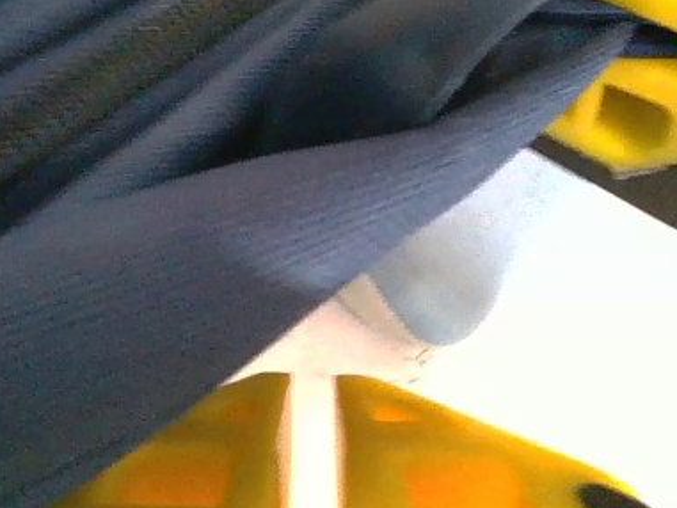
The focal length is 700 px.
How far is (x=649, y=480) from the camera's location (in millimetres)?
302

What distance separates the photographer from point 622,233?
1.243 feet

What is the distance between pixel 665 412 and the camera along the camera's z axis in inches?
12.88

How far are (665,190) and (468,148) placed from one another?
0.04 m

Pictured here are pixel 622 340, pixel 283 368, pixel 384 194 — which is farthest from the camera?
pixel 622 340

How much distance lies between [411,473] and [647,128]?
54mm

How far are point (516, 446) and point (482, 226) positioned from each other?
20.8cm

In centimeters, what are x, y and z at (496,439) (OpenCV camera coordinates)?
(1.6, 1.9, 7.5)

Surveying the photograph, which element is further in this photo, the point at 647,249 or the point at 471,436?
the point at 647,249

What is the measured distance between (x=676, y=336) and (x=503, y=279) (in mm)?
137

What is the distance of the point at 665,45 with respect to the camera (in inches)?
3.15

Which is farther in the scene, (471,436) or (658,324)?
(658,324)

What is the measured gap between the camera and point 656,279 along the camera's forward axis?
0.37 meters

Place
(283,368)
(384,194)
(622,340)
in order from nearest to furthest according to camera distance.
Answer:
(384,194) < (283,368) < (622,340)

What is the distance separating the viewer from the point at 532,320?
12.30 inches

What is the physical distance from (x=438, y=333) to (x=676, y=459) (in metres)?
0.14

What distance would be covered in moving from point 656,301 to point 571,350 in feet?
0.26

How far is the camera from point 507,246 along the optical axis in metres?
0.28

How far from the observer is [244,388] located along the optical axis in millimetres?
86

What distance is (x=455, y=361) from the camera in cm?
28.0

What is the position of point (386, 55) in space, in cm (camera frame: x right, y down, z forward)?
(0.5, -2.0, 7.0)

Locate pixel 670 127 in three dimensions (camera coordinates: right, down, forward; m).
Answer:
(0.041, -0.016, 0.086)
